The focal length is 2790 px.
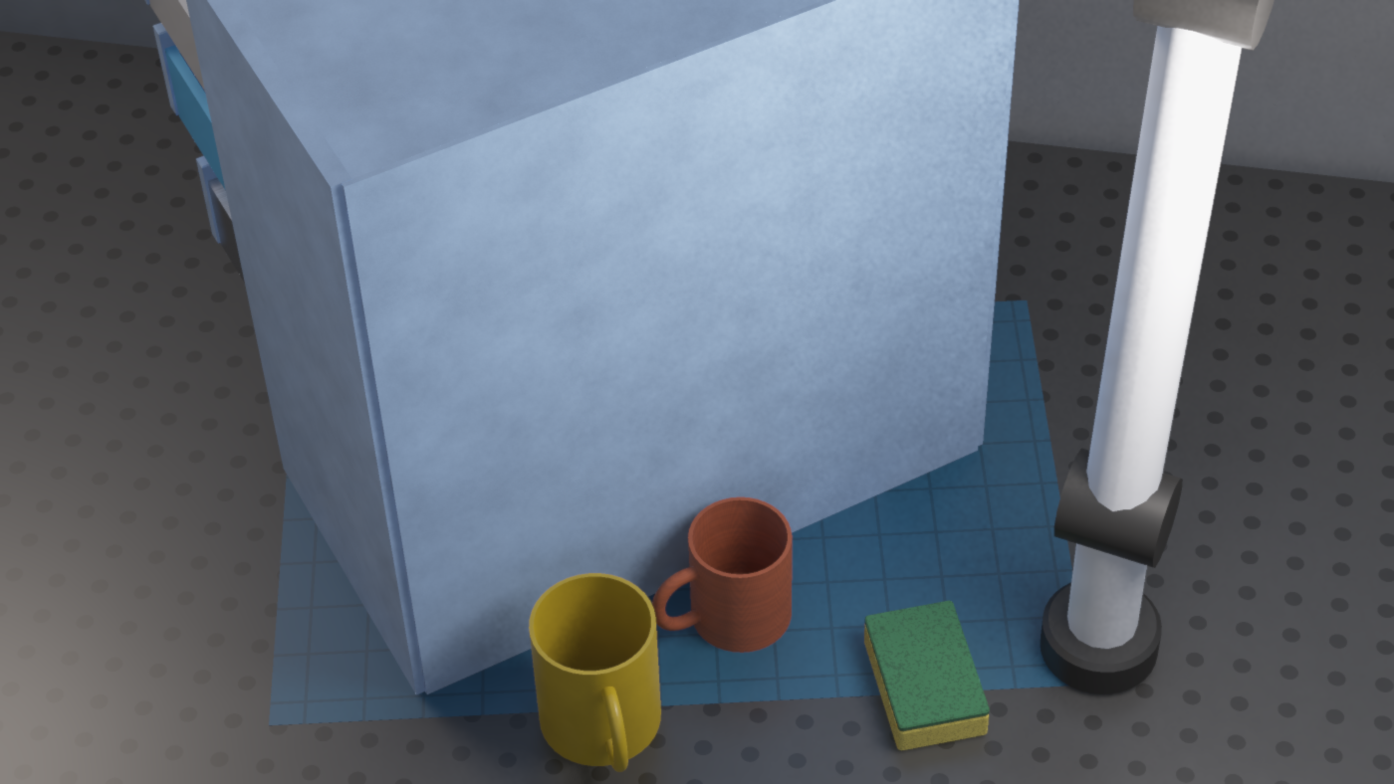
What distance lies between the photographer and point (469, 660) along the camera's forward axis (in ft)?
6.63

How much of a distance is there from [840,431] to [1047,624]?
20.7 cm

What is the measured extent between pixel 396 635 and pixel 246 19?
1.596ft

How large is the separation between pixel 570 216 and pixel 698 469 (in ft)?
1.01

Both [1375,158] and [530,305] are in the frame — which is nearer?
[530,305]

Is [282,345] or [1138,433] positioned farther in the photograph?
[282,345]

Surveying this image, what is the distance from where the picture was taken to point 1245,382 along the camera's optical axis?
2205 mm

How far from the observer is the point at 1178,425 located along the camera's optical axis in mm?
2177

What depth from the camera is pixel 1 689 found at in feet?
6.67

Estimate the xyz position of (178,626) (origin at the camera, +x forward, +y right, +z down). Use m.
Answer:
(2.069, -0.384, 0.174)

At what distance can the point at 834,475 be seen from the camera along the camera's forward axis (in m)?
2.09

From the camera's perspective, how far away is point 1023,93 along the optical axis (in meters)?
2.46

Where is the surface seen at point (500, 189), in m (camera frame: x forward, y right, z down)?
(1.708, -0.120, -0.124)

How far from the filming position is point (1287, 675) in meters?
2.02

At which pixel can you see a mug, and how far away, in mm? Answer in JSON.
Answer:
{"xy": [595, 640], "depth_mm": 2007}

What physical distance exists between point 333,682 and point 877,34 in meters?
0.63

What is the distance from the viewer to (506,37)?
172.7cm
